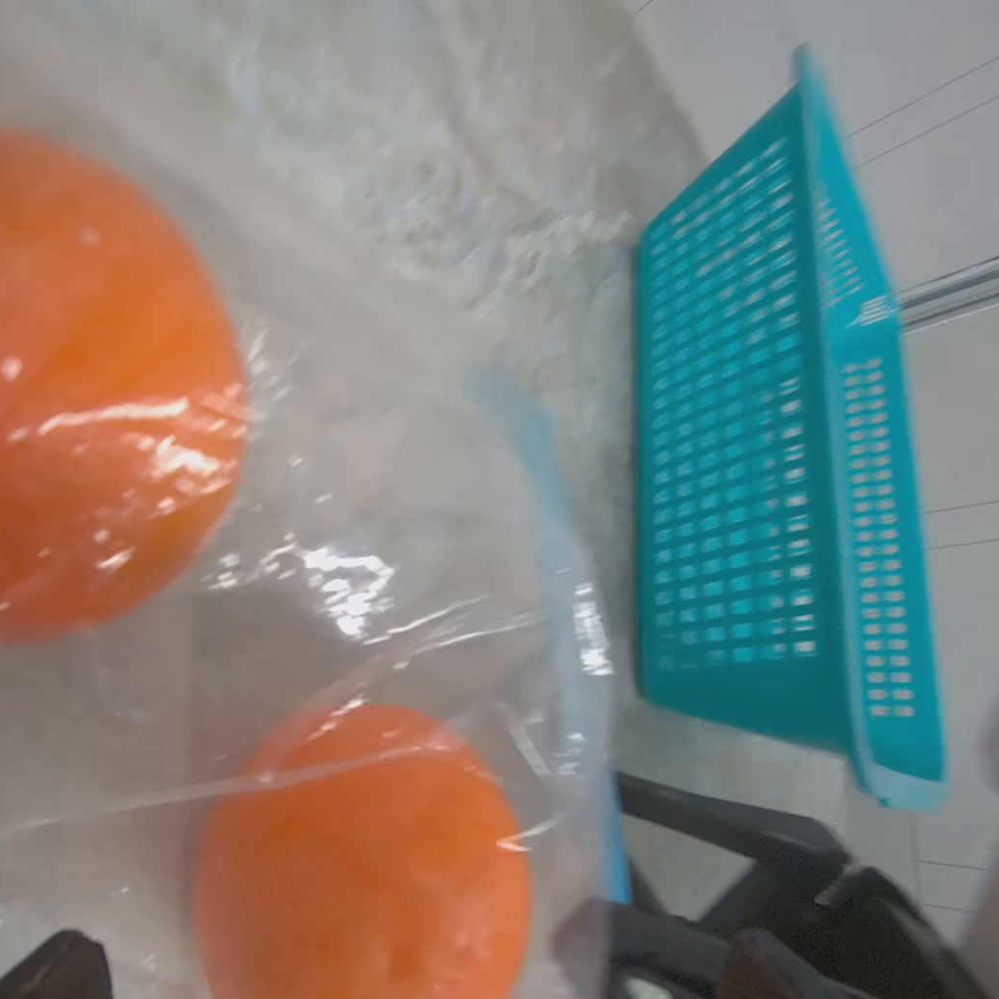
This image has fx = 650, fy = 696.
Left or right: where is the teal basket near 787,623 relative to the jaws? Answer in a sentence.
From the hand's current position, the teal basket near 787,623 is to the right.
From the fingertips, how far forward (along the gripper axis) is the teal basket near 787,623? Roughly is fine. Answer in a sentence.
Only counting the approach direction, the teal basket near 787,623 is forward of the fingertip plane by 18 cm.
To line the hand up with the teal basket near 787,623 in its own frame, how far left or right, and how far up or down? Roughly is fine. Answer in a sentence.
The sideways and vertical offset from the gripper's axis to the teal basket near 787,623 is 16 cm right and 5 cm down.
